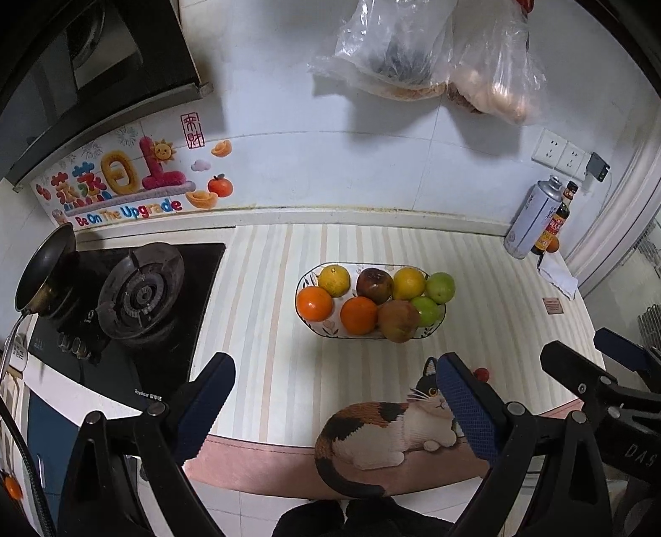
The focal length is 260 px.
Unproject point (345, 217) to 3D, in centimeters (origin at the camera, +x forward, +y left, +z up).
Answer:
(59.2, -3.4, 11.9)

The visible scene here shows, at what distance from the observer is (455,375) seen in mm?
87

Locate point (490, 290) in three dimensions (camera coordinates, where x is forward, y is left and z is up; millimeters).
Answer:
(498, -361, -47)

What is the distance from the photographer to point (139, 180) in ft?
1.573

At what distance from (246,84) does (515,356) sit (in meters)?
0.720

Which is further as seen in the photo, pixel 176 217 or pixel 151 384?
pixel 176 217

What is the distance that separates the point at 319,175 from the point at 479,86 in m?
0.359

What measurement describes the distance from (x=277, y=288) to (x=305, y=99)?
0.359 meters

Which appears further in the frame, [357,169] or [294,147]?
[357,169]

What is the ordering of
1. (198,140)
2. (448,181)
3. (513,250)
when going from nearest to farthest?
(198,140), (448,181), (513,250)

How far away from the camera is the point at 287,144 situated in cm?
45.4

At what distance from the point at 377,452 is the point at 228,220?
0.580 metres

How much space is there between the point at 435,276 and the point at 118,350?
2.141ft

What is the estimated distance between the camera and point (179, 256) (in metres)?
0.471

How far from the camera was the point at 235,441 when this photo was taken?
0.316 meters

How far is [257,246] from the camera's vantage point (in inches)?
22.16

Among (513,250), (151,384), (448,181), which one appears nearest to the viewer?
(151,384)

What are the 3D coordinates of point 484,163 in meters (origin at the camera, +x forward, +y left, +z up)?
(0.458, -0.335, 0.234)

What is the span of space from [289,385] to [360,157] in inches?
17.33

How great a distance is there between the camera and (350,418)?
13.73 inches

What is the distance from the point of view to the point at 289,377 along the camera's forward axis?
389 mm

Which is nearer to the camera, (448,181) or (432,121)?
(432,121)

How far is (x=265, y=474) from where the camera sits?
286 mm
